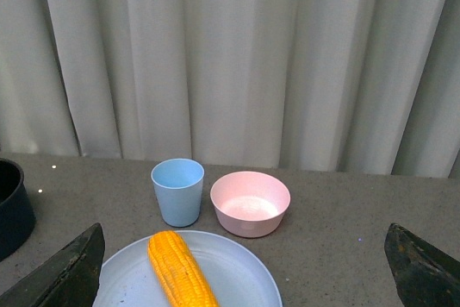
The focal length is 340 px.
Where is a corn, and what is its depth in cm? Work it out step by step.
Position in the image: (187, 289)
Edge pixels: (168, 300), (206, 280)
Span in pixels = √((206 - 168)² + (300 - 280)²) = 43 px
True span ≈ 4.6 cm
Distance from the camera = focal length × true span / span in pixels = 340 × 4.6 / 43 = 36.4 cm
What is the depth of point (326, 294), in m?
0.418
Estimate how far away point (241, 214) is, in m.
0.544
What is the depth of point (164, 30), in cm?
54.0
